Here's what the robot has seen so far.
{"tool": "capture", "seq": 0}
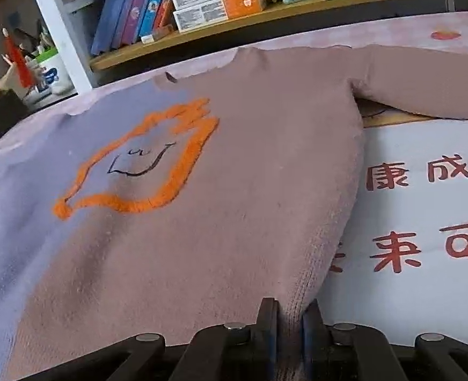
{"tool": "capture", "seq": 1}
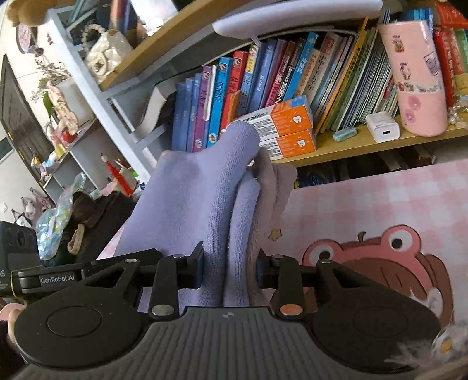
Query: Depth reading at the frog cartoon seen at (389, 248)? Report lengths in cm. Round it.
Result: 18 centimetres
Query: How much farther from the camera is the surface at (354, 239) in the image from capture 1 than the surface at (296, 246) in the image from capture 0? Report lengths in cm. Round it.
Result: 5 centimetres
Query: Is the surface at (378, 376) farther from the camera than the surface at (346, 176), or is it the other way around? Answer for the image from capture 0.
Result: The surface at (346, 176)
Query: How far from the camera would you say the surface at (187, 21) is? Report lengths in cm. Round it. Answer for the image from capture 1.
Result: 26 centimetres
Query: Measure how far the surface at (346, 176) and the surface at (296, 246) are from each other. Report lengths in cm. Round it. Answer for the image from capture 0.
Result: 5 centimetres
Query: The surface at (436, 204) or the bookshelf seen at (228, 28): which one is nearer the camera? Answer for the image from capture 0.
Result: The surface at (436, 204)
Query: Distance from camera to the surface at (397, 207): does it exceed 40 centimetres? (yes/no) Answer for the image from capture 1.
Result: No
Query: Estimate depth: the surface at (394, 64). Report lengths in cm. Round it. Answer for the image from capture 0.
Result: 32 centimetres
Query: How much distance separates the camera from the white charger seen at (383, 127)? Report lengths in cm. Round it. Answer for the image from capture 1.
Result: 24 centimetres
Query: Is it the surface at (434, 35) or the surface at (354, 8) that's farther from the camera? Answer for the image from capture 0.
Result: The surface at (354, 8)
